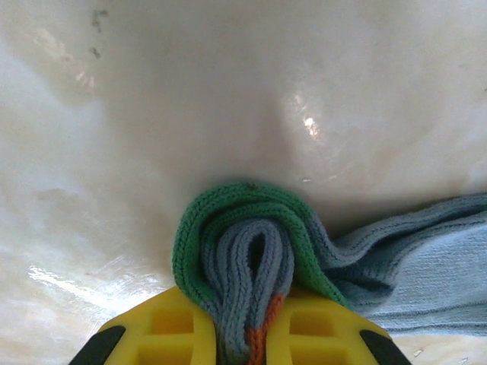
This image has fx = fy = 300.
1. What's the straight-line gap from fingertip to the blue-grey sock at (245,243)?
2.8 cm
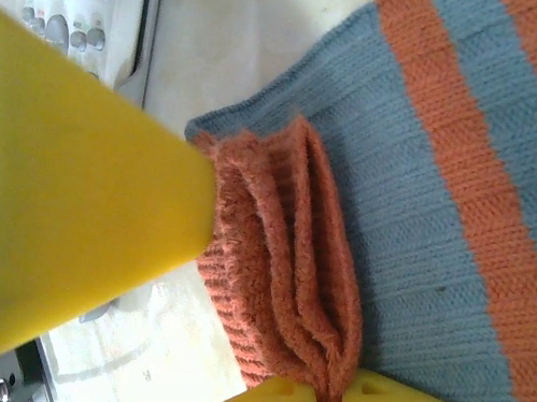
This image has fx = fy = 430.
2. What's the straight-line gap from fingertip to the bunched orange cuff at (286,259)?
3.2 cm
